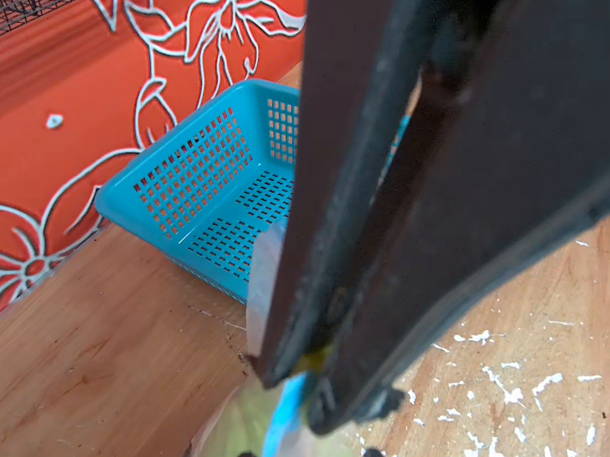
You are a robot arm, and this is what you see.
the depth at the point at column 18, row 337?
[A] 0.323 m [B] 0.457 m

[B] 0.457 m

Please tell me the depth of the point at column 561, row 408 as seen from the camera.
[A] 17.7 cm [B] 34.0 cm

[B] 34.0 cm

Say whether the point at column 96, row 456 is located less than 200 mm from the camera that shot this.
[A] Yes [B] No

[B] No

